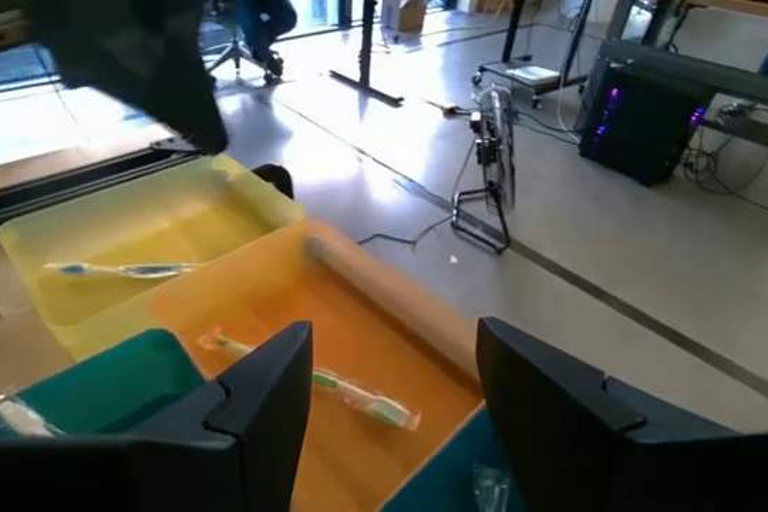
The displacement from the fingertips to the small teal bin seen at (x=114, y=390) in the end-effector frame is 199 mm left, 165 mm down and 196 mm forward.
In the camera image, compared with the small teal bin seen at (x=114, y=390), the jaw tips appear higher.
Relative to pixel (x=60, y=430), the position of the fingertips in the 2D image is higher.
